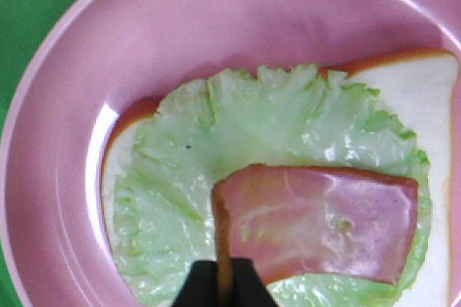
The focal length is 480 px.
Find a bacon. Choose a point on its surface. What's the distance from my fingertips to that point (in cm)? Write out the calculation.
Where the fingertips would meet: at (217, 294), depth ≈ 12.1 cm
Bacon: at (344, 221), depth ≈ 16.6 cm
Forward = object depth - fingertip depth = 16.6 - 12.1 = 4.5 cm
Right of the fingertips ≈ 4.4 cm
Down from the fingertips ≈ -1.3 cm
Distance = √(forward² + right² + down²) = √(4.5² + 4.4² + (-1.3)²) = 6.4 cm
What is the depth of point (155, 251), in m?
0.184
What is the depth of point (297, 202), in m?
0.164
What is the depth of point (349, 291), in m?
0.185
